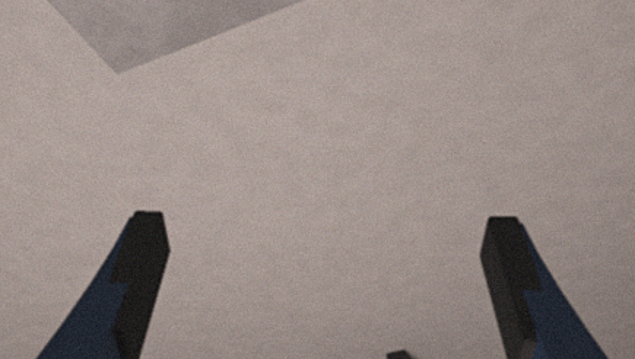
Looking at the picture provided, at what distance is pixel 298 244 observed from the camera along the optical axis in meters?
1.930

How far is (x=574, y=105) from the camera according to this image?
4.926 feet

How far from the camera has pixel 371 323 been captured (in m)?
2.423

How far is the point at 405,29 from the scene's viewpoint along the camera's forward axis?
4.186 ft

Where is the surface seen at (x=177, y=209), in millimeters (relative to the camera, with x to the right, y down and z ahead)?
(-403, 83, 1739)

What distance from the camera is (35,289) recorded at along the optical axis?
205.0cm

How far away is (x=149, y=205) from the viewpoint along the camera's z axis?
1.714 metres

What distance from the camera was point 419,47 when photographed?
1.317 meters

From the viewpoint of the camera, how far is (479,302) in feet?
7.678

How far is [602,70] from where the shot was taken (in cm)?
141.2
